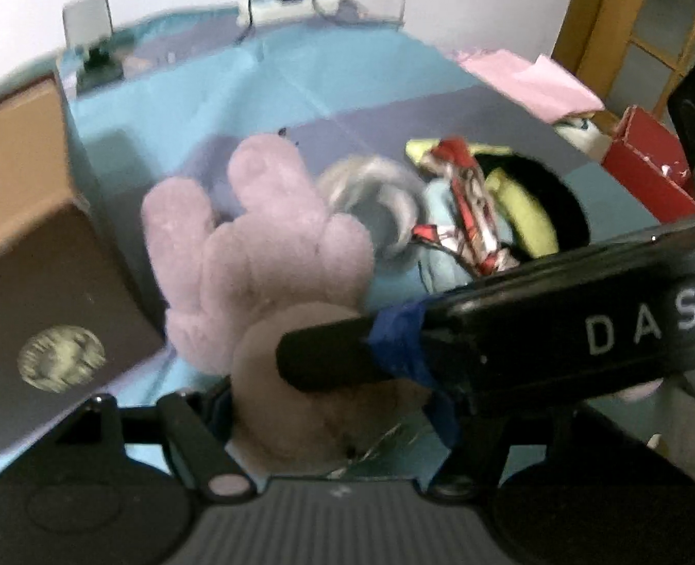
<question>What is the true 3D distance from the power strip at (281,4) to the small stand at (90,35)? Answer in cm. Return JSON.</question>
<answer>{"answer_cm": 30.3}</answer>
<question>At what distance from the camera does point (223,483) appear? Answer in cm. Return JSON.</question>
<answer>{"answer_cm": 6.0}</answer>
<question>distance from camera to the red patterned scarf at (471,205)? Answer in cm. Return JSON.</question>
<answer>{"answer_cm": 22.4}</answer>
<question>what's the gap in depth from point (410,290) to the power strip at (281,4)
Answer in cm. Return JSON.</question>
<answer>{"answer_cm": 26.2}</answer>
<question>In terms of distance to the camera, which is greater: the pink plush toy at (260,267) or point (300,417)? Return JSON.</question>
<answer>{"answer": "pink plush toy at (260,267)"}</answer>
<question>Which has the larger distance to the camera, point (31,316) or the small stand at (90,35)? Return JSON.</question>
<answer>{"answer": "small stand at (90,35)"}</answer>
